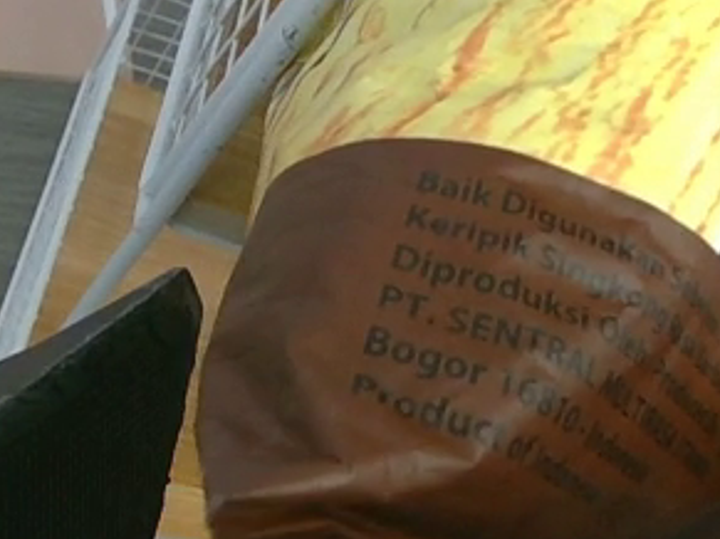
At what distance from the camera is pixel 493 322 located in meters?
0.092

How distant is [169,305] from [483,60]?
64mm

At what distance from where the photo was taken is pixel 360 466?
0.090 metres

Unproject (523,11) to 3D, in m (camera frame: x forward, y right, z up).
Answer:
(0.101, 0.017, 0.028)

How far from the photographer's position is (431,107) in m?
0.099

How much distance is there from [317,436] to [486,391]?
1.6cm

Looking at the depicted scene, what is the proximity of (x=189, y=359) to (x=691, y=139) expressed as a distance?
0.085 m

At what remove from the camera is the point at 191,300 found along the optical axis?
0.502 feet

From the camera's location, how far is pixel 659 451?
94 millimetres

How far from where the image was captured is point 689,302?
0.305 feet

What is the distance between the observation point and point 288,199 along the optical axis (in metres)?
0.108

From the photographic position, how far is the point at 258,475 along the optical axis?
95mm

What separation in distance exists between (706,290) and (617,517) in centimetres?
2.4

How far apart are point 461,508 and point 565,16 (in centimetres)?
5.1

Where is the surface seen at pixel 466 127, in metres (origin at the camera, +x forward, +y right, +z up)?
(0.096, 0.011, 0.014)

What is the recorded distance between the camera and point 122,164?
435mm

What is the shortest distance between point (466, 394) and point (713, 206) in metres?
0.032

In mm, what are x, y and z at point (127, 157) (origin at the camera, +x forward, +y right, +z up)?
(438, -98, 50)
